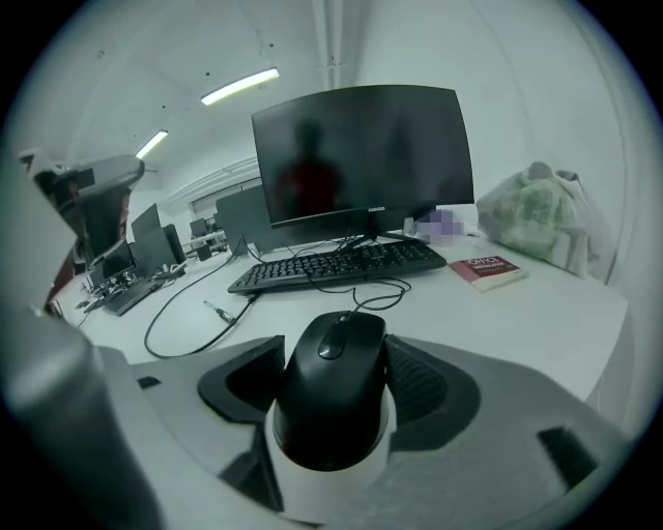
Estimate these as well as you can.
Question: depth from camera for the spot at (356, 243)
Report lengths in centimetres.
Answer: 46.2 centimetres

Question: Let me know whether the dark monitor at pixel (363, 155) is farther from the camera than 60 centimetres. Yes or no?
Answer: no

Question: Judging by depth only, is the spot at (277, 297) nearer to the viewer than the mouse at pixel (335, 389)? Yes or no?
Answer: no

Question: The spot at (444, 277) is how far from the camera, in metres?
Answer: 0.242 metres

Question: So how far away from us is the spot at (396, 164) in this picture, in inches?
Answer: 13.9 inches

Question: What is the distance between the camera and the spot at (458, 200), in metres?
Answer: 0.362 metres

